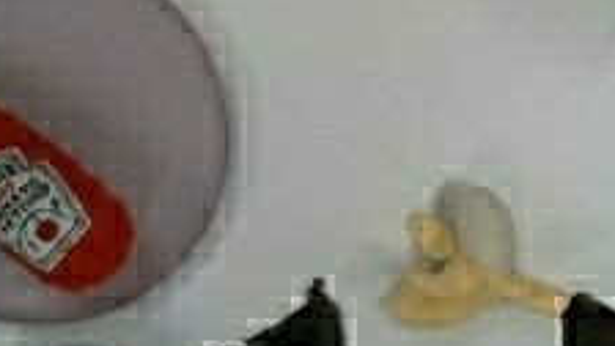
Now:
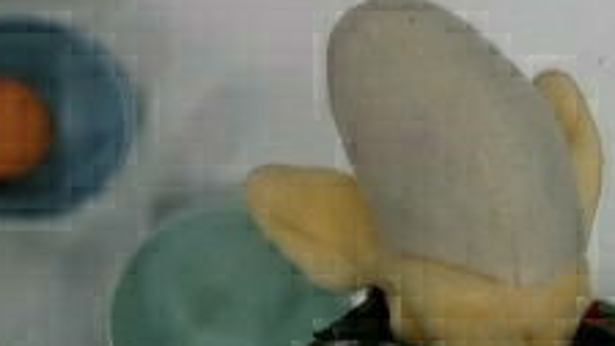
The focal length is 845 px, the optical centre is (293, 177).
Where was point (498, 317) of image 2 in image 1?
out of view
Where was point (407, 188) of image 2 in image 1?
out of view
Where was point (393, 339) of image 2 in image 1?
on the gripper
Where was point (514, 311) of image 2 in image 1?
out of view
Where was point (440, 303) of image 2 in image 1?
out of view
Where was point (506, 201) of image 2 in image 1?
out of view
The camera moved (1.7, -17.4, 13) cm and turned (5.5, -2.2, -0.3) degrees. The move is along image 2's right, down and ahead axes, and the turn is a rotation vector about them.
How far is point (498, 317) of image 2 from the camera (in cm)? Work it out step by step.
In image 1: out of view, so can't triangulate
Depth by eye ≈ 14.3 cm
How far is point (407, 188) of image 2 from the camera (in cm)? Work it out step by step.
In image 1: out of view, so can't triangulate
Depth by eye ≈ 15.4 cm
